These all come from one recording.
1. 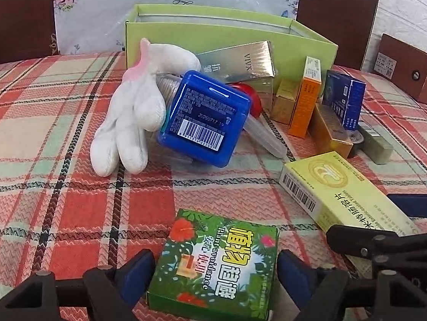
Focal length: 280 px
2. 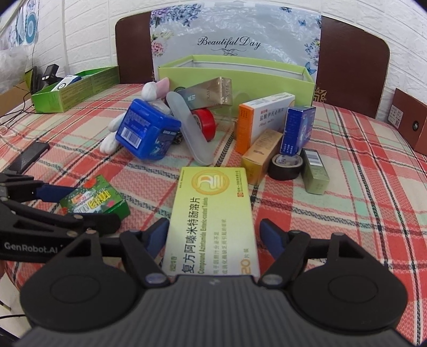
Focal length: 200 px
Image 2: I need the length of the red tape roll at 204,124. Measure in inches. 2
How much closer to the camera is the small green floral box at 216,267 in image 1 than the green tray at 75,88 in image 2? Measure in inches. 12
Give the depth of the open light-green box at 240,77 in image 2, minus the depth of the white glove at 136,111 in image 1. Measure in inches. 4
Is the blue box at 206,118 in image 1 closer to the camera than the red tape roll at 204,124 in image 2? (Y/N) Y
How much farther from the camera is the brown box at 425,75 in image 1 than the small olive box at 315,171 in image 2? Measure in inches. 10
